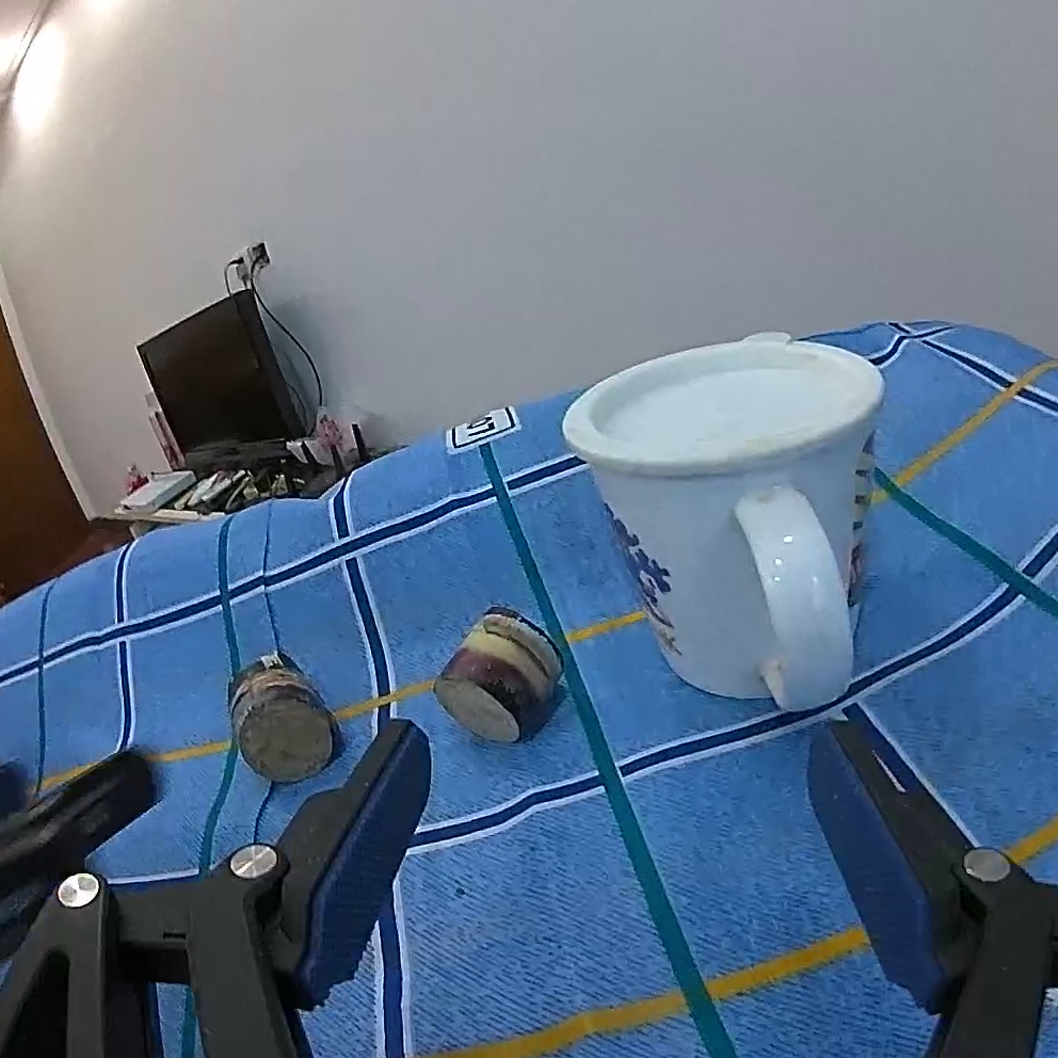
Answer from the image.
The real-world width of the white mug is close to 7.6 cm.
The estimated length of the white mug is 12.1 cm.
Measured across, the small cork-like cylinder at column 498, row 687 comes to 3.8 cm.
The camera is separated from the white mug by 15.9 cm.
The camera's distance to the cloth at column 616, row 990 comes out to 13.3 cm.
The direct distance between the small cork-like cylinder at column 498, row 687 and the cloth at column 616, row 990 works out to 10.4 cm.
